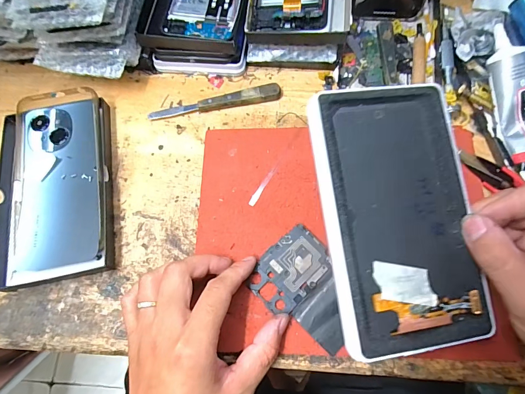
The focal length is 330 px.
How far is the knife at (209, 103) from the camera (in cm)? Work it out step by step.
Edges: (147, 117), (281, 90)
Physical span across the view ≈ 14.0 cm
Span in pixels = sqrt((281 - 147)^2 + (117 - 90)^2) = 137 px
Depth = focal length * physical span / span in pixels = 330 * 14.0 / 137 = 33.7 cm
